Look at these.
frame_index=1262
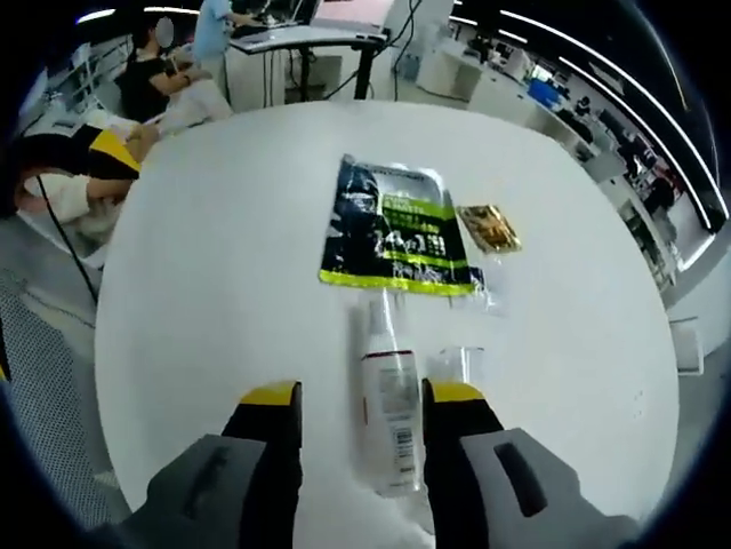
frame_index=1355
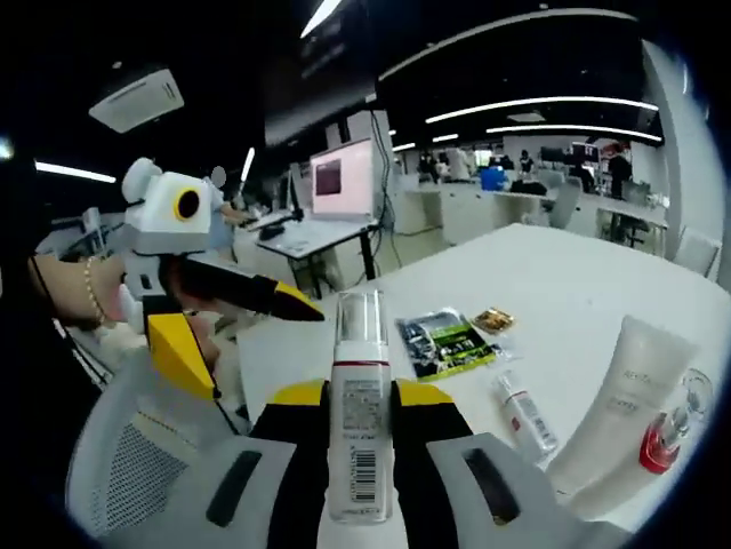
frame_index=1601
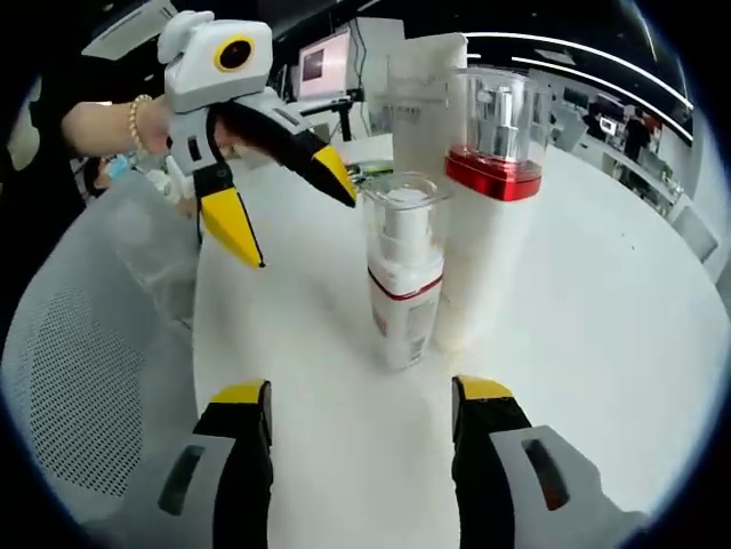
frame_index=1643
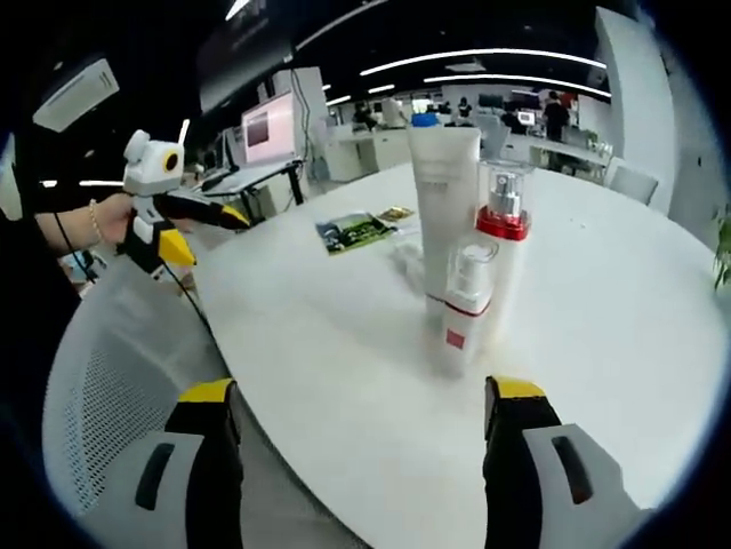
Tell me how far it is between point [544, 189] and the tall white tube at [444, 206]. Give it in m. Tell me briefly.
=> It's about 0.65 meters.
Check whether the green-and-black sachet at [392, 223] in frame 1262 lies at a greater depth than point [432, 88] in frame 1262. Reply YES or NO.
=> NO
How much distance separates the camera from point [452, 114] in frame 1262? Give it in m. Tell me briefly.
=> Depth: 0.41 meters.
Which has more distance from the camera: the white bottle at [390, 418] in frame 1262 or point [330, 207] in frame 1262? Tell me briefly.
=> Point [330, 207] in frame 1262 is the more distant one.
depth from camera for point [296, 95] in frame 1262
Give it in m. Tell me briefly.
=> About 1.39 meters.
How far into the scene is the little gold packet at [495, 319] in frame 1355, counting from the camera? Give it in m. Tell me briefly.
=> I'd say 0.38 meters.
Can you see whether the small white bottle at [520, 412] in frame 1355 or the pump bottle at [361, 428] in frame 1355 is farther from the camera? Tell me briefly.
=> The small white bottle is more distant.
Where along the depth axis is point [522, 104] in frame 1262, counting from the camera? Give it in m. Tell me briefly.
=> 1.46 meters, roughly.
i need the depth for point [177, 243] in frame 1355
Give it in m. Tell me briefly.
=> It's roughly 0.15 meters from the lens.
